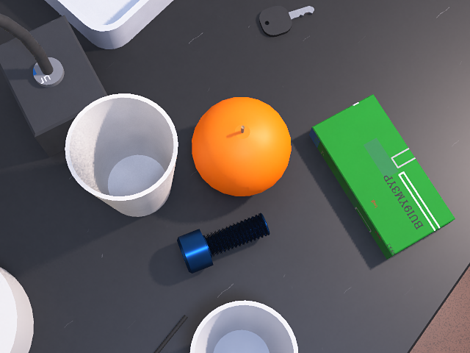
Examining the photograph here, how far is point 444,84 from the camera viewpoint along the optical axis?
2.092ft

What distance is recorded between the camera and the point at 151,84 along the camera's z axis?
633mm

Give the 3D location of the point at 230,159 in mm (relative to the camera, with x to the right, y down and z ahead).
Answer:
(-4, -12, 545)

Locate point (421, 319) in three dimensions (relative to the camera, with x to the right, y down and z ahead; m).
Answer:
(0.149, 0.114, 0.582)

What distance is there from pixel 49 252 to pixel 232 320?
16.5 cm

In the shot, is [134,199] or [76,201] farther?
[76,201]

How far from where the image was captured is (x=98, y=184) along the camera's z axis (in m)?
0.572

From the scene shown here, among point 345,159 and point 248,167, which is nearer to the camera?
point 248,167

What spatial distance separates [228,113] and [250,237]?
101 mm

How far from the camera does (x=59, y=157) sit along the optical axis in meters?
0.614

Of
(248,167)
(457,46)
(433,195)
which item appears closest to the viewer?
(248,167)

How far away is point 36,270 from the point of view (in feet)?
1.928

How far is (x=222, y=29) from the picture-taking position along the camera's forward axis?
2.128 ft

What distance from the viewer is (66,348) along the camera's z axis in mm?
571

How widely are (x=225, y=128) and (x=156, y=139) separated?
5.9 centimetres

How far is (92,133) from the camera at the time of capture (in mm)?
543

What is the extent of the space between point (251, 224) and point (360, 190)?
0.092 metres

